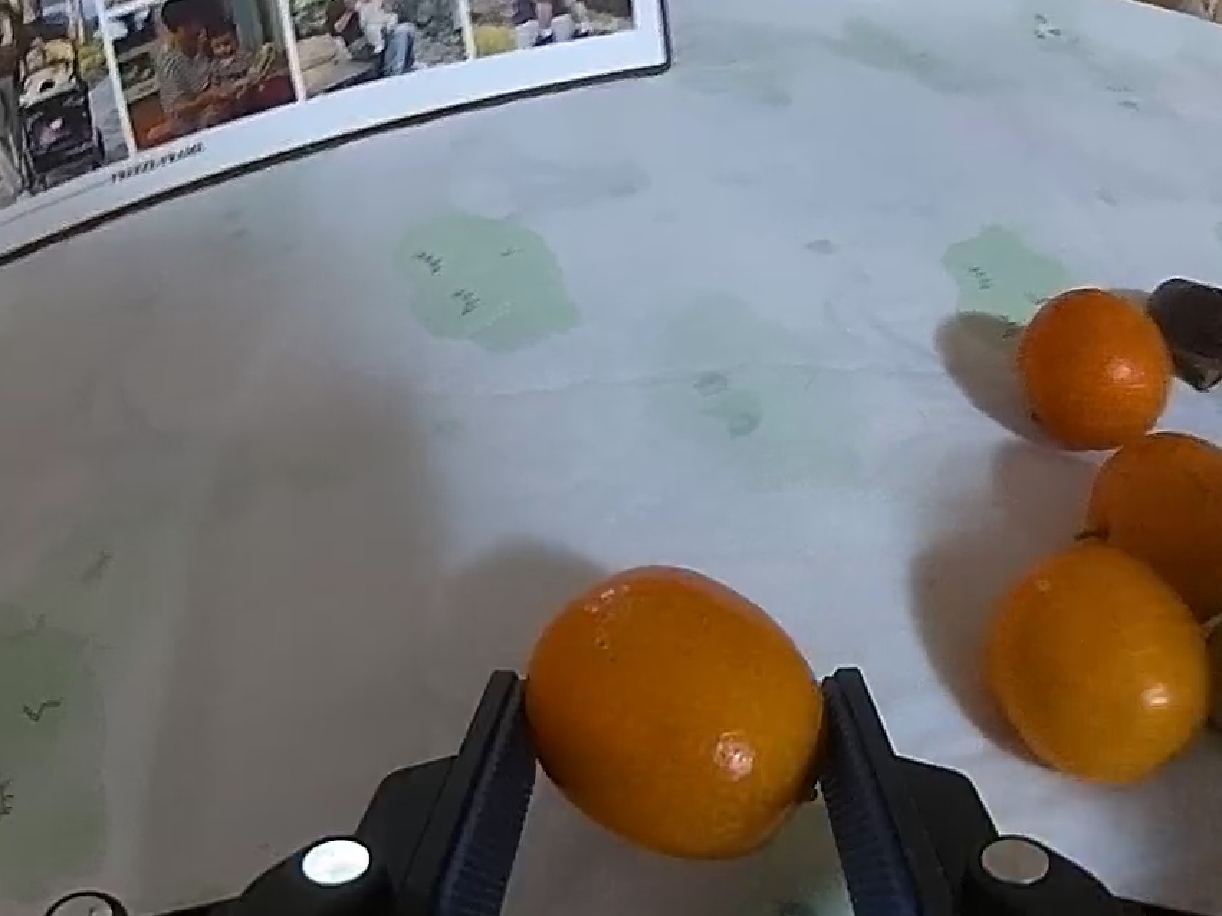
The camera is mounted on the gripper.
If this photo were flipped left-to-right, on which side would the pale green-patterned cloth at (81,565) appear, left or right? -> right
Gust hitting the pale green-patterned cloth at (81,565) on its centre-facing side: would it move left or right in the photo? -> left
